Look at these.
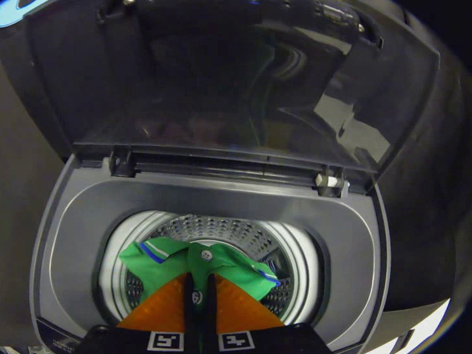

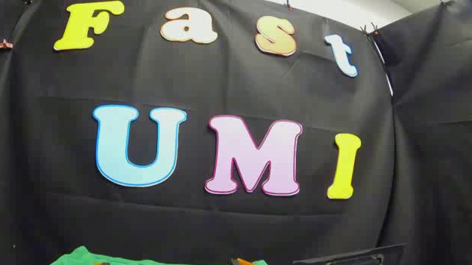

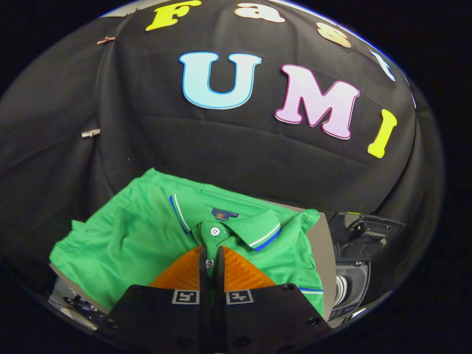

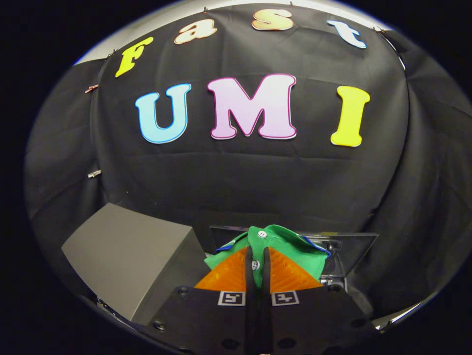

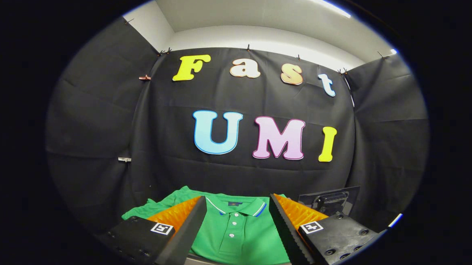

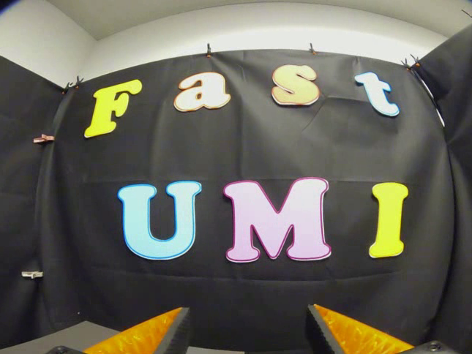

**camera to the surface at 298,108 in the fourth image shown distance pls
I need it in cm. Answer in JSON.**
{"estimate_cm": 56.3}

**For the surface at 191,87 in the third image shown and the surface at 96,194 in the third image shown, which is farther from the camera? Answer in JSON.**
{"estimate": "surface at 96,194 in the third image shown"}

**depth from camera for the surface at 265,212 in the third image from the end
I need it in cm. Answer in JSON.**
{"estimate_cm": 85.2}

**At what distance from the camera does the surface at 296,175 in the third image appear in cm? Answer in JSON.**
{"estimate_cm": 76.2}

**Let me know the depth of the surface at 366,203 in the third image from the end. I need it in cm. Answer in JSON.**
{"estimate_cm": 69.7}

